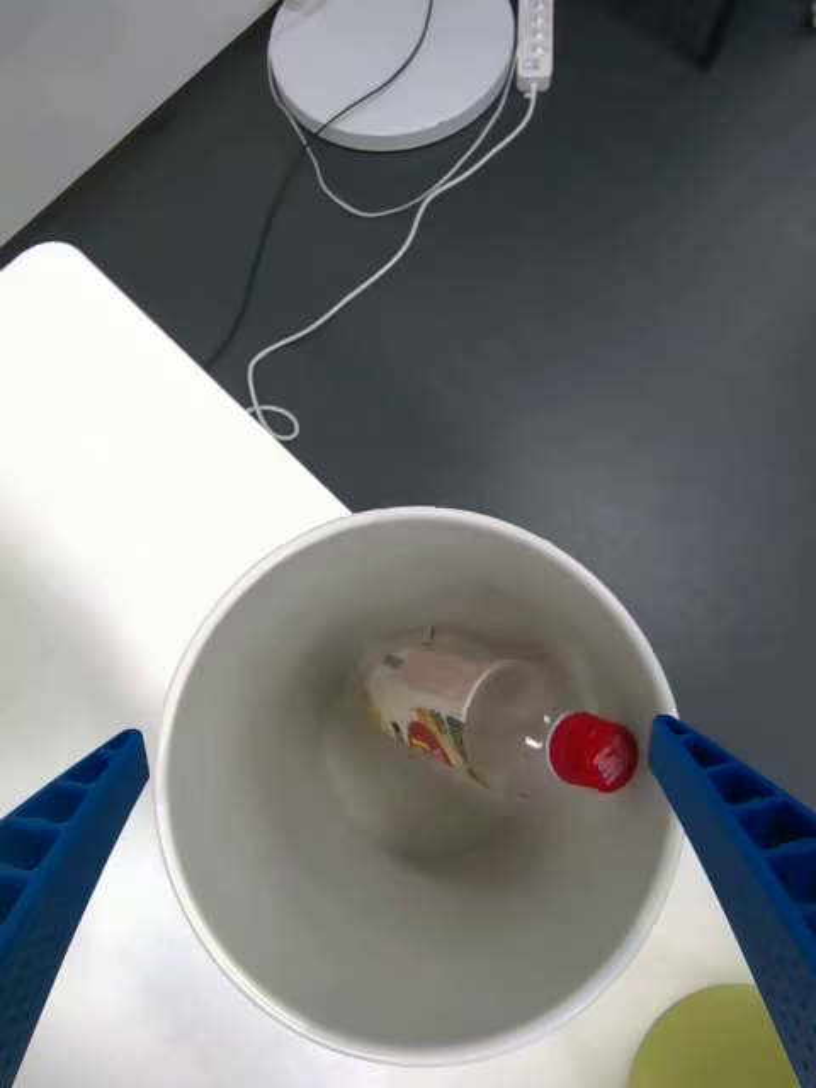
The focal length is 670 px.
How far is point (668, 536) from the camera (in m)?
1.228
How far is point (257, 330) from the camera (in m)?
1.455
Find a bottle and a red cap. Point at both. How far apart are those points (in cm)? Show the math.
Bottle: pixel (505, 726), depth ≈ 33.2 cm
Red cap: pixel (577, 750), depth ≈ 27.2 cm
Difference in the image plane ≈ 2.1 cm
Depth difference = 33.2 - 27.2 = 6.0 cm
Distance = √(difference in the image plane² + depth difference²) = √(2.1² + 6.0²) = 6.4 cm
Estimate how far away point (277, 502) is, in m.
0.544
